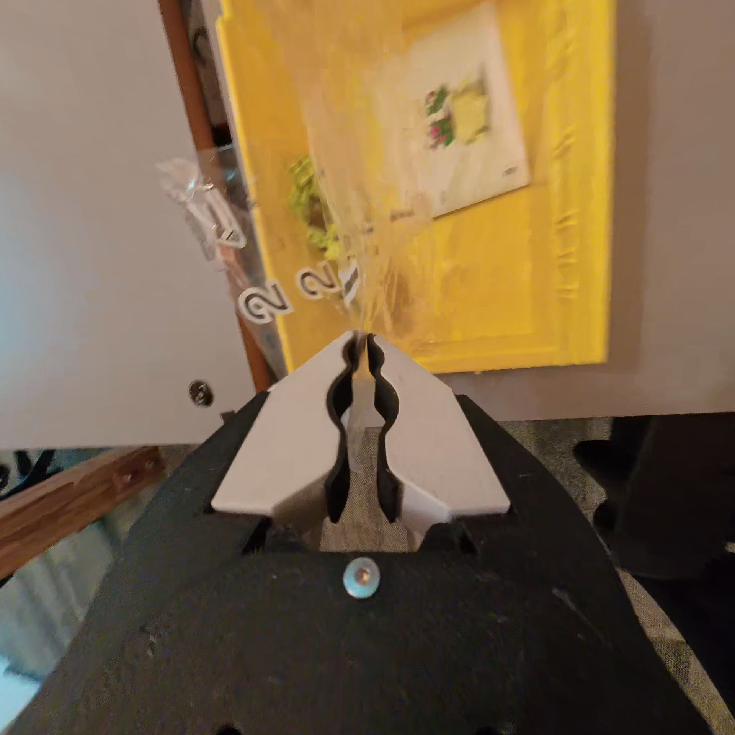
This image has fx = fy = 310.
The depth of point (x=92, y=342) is 15.4 inches.
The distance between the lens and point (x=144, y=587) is 2.1 inches.
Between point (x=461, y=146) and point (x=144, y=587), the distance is 12.9 inches.
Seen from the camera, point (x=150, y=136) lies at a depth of 12.0 inches.
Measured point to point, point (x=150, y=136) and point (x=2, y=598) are 148.4 inches apart.
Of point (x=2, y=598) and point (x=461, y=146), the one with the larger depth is point (x=2, y=598).
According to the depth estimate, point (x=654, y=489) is 12.7 inches from the camera.
